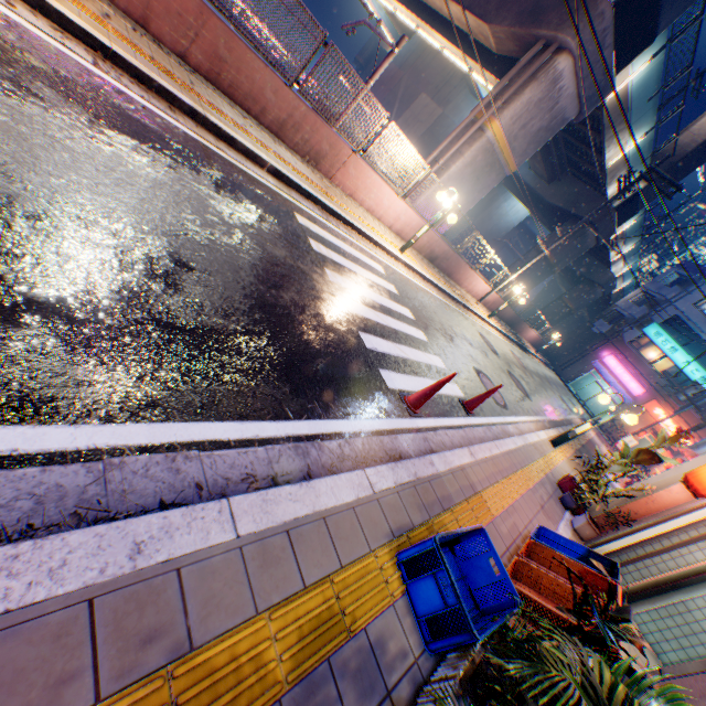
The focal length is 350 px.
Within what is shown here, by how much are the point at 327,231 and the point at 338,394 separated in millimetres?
4905

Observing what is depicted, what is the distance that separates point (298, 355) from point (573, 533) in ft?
20.6

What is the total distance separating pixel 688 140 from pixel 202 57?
27347mm

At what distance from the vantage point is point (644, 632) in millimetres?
5801

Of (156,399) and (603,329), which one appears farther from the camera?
(603,329)

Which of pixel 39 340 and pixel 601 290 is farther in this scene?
pixel 601 290

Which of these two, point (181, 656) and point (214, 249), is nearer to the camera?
point (181, 656)

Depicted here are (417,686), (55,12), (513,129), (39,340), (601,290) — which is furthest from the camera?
(601,290)

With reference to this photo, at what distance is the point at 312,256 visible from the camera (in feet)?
20.1

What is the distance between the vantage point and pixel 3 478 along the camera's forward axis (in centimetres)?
156

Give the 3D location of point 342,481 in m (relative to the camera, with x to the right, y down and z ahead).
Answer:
(-0.08, 1.03, 2.83)

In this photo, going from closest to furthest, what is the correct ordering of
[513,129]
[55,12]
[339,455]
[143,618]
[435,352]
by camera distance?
1. [143,618]
2. [339,455]
3. [55,12]
4. [435,352]
5. [513,129]

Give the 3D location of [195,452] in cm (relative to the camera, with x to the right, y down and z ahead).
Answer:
(-102, 65, 229)

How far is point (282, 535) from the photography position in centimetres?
214

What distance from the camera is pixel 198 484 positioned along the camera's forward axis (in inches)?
85.2

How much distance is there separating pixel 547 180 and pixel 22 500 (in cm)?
2932

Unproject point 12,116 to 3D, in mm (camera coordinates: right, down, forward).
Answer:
(-2855, -1985, 2961)

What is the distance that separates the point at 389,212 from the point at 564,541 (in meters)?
10.5

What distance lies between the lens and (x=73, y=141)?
333cm

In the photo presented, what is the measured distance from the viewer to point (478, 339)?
13.9 m

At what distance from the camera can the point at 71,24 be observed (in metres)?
4.46

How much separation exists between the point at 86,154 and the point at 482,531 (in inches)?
201

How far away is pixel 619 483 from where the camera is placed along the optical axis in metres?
16.8
